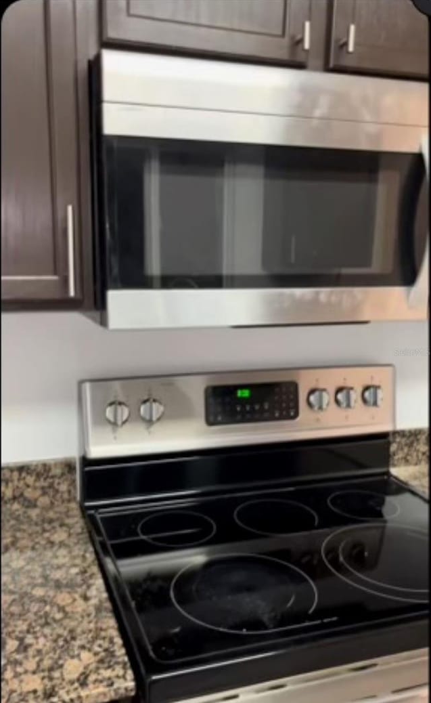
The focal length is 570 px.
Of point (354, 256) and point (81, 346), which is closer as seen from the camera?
point (354, 256)

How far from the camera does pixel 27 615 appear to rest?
2.84 ft

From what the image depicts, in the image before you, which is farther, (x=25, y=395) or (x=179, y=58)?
(x=25, y=395)

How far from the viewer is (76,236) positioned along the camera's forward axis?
95 centimetres

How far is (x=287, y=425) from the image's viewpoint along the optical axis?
52.3 inches

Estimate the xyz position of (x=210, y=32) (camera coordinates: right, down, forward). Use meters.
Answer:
(-0.01, -0.53, 0.94)

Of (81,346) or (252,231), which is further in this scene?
(81,346)

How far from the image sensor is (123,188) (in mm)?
901

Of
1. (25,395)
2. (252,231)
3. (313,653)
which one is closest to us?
(313,653)

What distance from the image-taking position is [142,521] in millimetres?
1202

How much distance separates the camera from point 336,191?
1.01 metres

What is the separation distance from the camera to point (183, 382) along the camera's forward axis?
126 centimetres

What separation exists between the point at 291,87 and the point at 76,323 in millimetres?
643

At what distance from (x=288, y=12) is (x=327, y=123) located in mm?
204

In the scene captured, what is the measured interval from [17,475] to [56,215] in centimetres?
59

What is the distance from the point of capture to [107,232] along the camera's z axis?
0.91 metres

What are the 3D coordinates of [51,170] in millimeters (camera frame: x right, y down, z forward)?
(-267, -295, 924)

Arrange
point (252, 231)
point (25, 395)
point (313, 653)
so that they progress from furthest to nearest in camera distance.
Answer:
point (25, 395) → point (252, 231) → point (313, 653)

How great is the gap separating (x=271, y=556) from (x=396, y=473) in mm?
552

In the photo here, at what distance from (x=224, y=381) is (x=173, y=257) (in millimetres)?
427

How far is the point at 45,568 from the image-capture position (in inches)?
39.8

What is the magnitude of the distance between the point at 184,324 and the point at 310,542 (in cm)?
51

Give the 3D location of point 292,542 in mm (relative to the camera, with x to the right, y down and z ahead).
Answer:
(151, 375, 1114)
